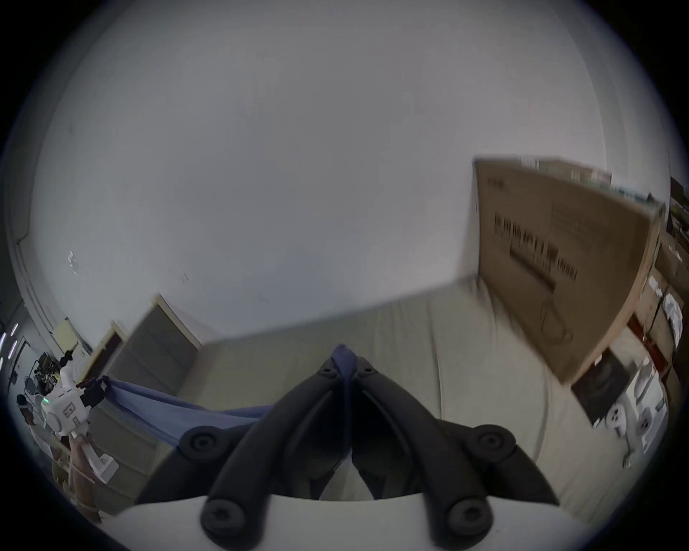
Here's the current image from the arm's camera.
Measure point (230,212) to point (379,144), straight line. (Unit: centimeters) 54.2 centimeters
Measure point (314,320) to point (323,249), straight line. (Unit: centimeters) 30.8 centimeters
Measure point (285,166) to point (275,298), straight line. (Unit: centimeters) 52.1 centimeters
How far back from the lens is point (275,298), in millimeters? 825 millimeters
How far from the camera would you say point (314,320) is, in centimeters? 83.0 centimeters
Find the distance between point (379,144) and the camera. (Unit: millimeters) 531 millimeters
